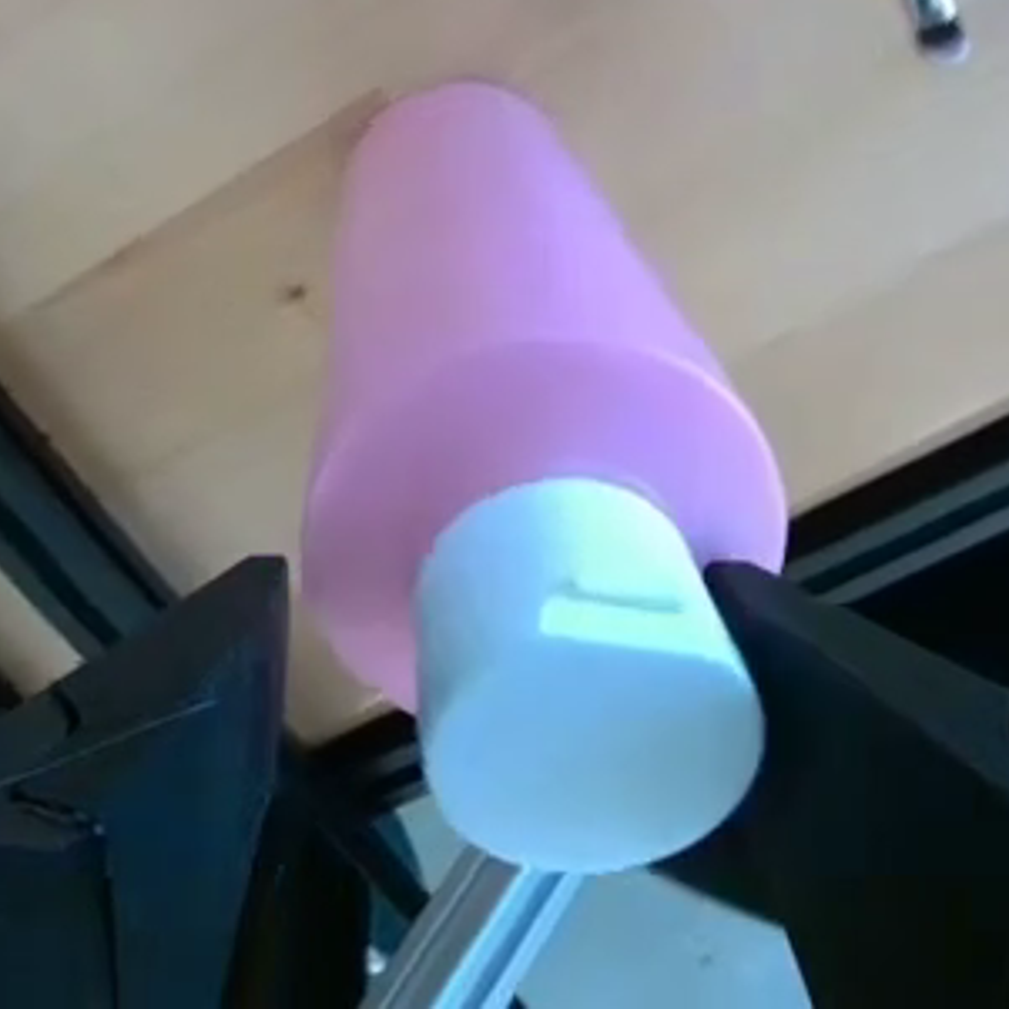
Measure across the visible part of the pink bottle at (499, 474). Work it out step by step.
Physical size ≈ 4.5 cm
Edges: (315, 453), (782, 507)
Apparent size = √((782 - 315)² + (507 - 453)²) = 470 px
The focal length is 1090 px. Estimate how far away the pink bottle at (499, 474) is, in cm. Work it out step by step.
Distance from the camera = focal length × physical size / apparent size = 1090 × 4.5 / 470 = 10.4 cm
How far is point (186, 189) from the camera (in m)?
0.230
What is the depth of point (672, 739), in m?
0.081
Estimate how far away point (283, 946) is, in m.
0.240
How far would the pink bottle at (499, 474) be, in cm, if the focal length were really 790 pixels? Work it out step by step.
Distance from the camera = focal length × physical size / apparent size = 790 × 4.5 / 470 = 7.6 cm
